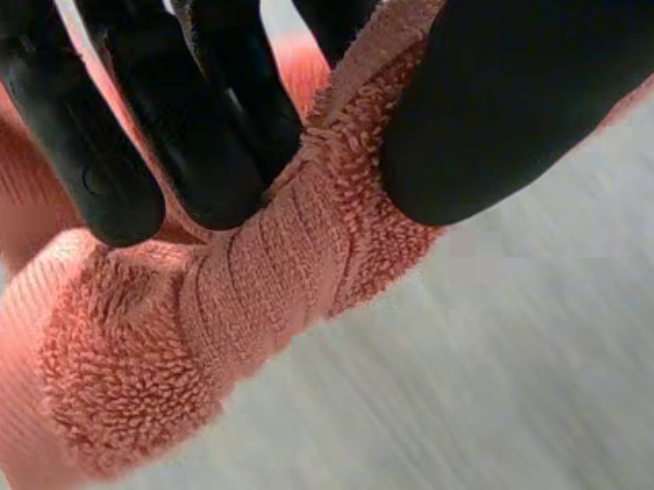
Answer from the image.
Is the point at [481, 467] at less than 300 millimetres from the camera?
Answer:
No.
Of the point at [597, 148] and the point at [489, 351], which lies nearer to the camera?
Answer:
The point at [489, 351].
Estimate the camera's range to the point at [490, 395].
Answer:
591 millimetres.
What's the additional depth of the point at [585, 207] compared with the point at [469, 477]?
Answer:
114 millimetres.
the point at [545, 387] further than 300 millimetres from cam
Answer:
Yes.
